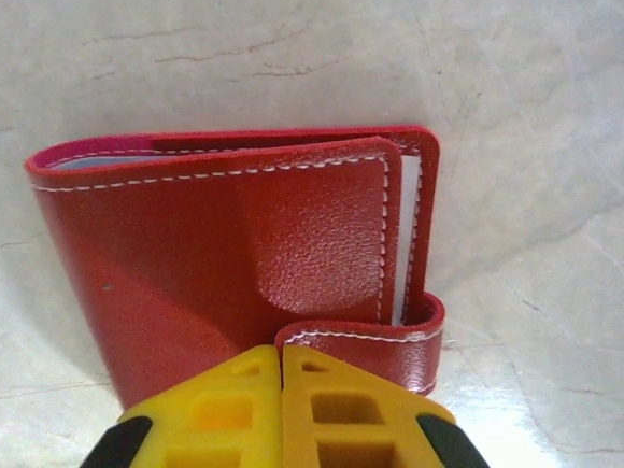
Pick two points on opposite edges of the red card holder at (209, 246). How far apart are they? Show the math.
Real span: about 7.6 cm
Edge pixels: (68, 273), (426, 257)
Span in the image = sqrt((426 - 68)^2 + (273 - 257)^2) = 358 px
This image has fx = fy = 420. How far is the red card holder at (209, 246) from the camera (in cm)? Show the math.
Depth = focal length * real span / span in the image = 420 * 7.6 / 358 = 8.9 cm
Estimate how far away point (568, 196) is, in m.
0.088
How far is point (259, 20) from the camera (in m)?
0.076
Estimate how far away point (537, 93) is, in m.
0.078
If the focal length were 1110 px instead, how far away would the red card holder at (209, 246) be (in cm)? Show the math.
Depth = focal length * real span / span in the image = 1110 * 7.6 / 358 = 23.6 cm
